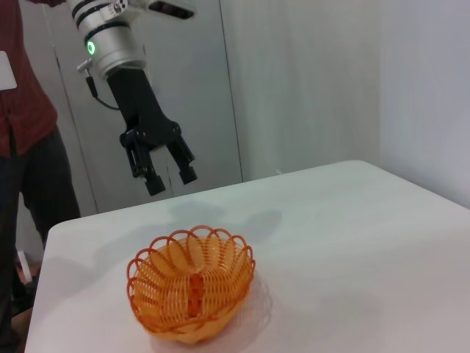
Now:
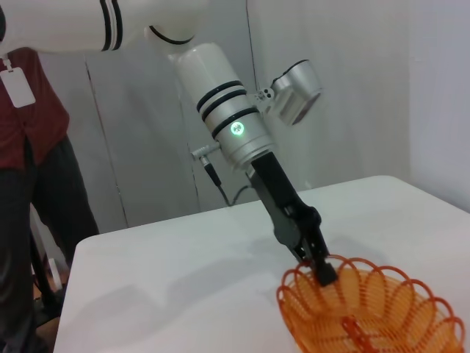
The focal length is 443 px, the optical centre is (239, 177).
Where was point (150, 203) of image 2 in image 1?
[123, 193]
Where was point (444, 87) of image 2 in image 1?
[411, 71]
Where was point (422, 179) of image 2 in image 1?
[390, 161]
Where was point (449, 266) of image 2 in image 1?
[415, 241]
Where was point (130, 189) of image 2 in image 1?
[102, 179]
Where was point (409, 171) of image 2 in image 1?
[378, 155]
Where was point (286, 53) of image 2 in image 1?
[259, 41]
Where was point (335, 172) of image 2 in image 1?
[308, 158]
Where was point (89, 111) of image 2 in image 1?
[58, 99]
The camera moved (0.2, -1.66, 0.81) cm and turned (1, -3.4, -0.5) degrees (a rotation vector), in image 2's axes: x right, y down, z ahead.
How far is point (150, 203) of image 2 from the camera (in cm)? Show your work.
Same point in image 1: (123, 193)
Lens distortion: small
With the camera's turn undone = (123, 193) rotated by (-1, 3.4, 0.5) degrees = (150, 200)
Parallax in y = 200 - 203 = -3 px, too small to triangulate
Estimated depth ~ 207.6 cm
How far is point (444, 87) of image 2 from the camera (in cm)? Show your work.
Same point in image 1: (411, 71)
Lens distortion: small
With the camera's turn undone = (411, 71) rotated by (-1, 3.4, 0.5) degrees = (442, 78)
Parallax in y = 78 - 87 = -9 px, too small to triangulate
Estimated depth ~ 75.2 cm
